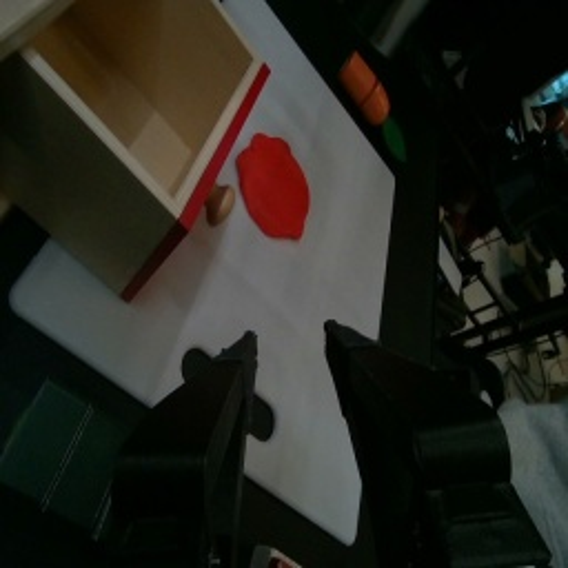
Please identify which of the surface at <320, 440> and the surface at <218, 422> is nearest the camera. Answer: The surface at <218, 422>.
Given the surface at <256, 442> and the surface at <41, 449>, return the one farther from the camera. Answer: The surface at <256, 442>.
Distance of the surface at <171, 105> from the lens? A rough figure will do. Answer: 11 inches.
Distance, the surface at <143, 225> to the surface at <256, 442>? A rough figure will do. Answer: 6 inches.
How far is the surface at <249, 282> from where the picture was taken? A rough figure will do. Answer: 12 inches.
